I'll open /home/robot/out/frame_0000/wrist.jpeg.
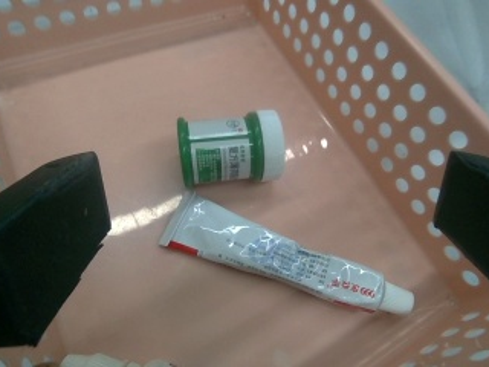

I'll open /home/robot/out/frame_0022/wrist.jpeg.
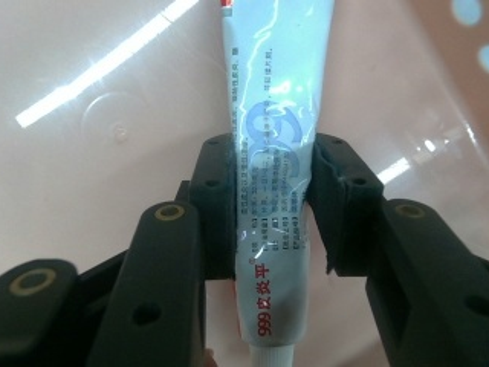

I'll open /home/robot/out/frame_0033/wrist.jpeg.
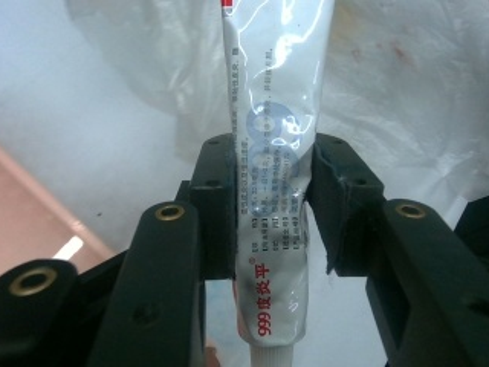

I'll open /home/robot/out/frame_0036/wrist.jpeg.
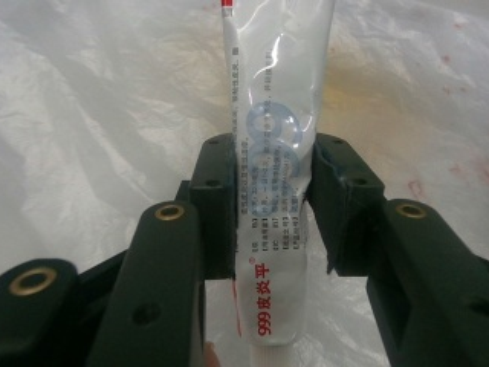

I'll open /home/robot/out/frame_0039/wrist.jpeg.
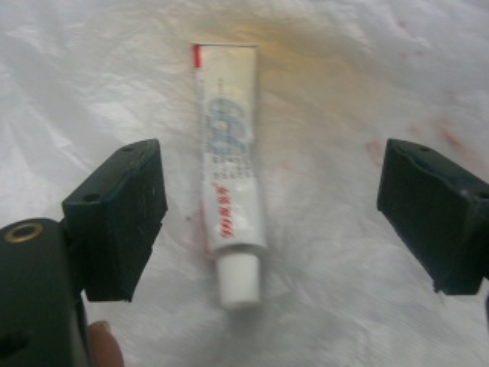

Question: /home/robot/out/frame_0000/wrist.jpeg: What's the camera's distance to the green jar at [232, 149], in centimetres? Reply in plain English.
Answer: About 17.3 cm from the camera.

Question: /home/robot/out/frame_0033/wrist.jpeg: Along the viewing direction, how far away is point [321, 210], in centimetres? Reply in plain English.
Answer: It's 8.9 cm away.

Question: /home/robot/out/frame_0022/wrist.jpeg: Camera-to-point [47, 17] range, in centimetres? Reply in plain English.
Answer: 10.3 cm.

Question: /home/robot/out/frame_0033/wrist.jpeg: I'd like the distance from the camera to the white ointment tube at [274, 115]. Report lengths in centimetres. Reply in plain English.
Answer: About 8.6 cm.

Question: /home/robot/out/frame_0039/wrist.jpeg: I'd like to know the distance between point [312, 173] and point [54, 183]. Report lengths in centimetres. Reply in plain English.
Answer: Around 10.8 cm, point to point.

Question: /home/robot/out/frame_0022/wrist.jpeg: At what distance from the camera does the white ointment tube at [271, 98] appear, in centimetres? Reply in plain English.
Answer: Estimated at 8.7 cm.

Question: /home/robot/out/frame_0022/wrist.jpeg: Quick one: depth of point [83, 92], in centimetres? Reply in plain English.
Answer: I'd estimate 10.6 cm.

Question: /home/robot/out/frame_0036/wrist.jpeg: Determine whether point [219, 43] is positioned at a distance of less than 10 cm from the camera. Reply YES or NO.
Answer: NO

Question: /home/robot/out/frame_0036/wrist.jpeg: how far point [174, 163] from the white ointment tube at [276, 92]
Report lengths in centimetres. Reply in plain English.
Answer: Looks like 8.1 cm.

